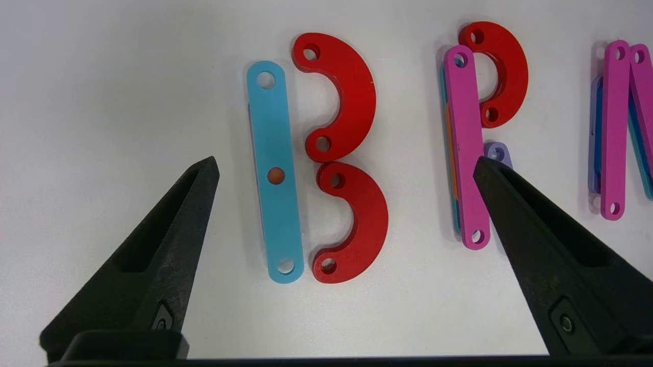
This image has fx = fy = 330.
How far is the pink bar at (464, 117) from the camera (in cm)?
21.1
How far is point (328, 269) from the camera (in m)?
0.20
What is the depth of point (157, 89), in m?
0.17
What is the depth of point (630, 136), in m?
0.26
